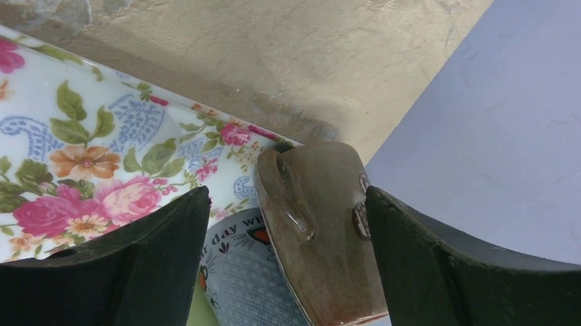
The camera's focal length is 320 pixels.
<question>If the image were mistakenly rotated 180 degrees, which side of centre would the floral tray near [82, 157] land on, right or left?</question>
<answer>Right</answer>
<question>In the picture, is moving to the floral tray near [82, 157] from the centre a move towards or away from the right edge?</question>
<answer>Away from</answer>
